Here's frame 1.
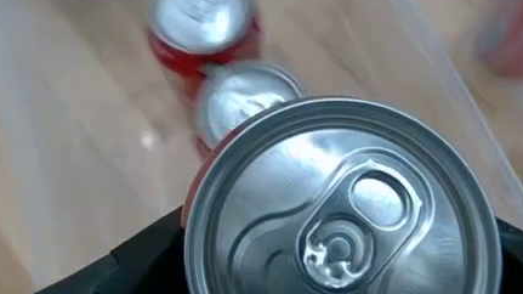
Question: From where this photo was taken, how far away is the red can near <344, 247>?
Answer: About 65 mm

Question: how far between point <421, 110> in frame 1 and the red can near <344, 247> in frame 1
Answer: About 292 mm

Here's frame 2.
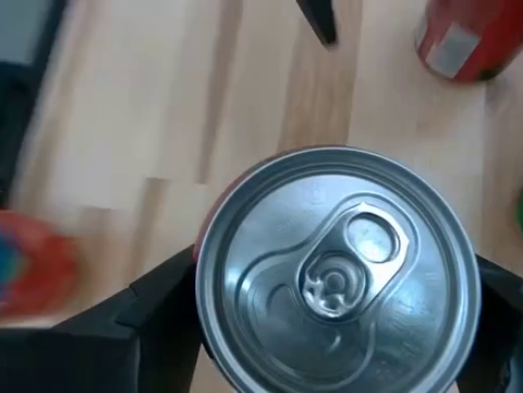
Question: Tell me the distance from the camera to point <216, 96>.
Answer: About 254 mm

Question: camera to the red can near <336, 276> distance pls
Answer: About 69 mm

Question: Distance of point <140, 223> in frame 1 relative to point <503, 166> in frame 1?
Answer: About 291 mm

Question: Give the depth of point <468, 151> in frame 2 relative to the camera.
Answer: About 221 mm

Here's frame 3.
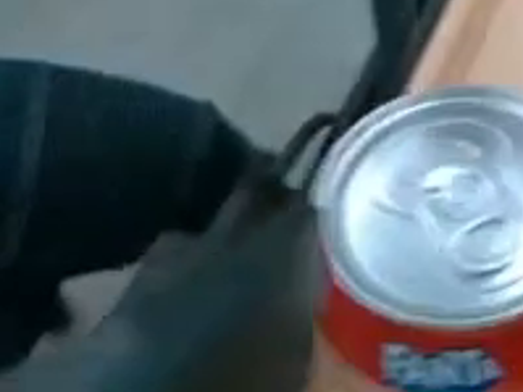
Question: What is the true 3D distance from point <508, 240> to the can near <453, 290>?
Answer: About 13 mm

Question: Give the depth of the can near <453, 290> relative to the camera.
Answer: About 144 mm

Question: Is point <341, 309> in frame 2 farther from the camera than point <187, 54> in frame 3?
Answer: No

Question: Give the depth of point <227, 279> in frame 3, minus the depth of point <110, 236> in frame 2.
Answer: -153 mm

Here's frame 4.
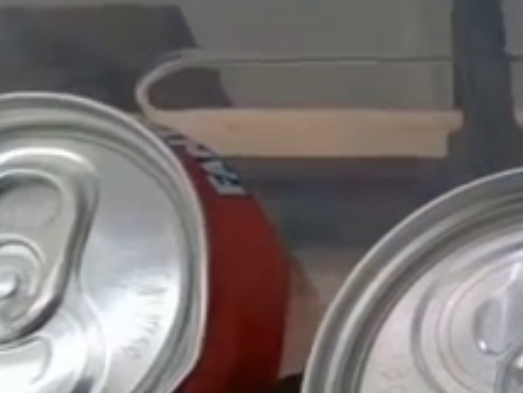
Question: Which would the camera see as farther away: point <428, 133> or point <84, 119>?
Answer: Point <428, 133>

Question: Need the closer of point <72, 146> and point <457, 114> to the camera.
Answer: Point <72, 146>

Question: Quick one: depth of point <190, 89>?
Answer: About 280 mm

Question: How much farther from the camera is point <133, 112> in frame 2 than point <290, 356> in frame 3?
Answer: 166 mm

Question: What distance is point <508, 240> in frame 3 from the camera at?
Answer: About 145 mm

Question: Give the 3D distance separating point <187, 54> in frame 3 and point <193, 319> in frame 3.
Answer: About 1286 mm

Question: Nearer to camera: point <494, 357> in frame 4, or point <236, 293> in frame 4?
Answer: Point <494, 357> in frame 4

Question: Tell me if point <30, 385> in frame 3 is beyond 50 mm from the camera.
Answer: Yes

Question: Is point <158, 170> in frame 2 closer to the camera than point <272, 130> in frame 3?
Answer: Yes

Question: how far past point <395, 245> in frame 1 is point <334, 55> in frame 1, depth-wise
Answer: About 277 mm

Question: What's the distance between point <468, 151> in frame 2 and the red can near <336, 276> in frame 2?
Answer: About 198 mm

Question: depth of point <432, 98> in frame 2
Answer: About 233 mm

